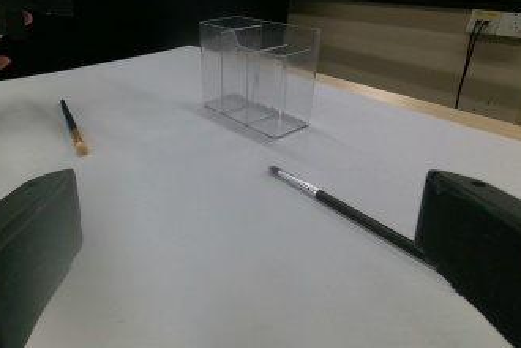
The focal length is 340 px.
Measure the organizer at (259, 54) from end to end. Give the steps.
Actual size ≈ 12.0 cm
Edge pixels: (247, 124), (261, 20)
Size in pixels = √((261 − 247)² + (124 − 20)²) = 105 px
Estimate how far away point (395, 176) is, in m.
0.291
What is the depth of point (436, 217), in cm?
7.8
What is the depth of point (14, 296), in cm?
6.1
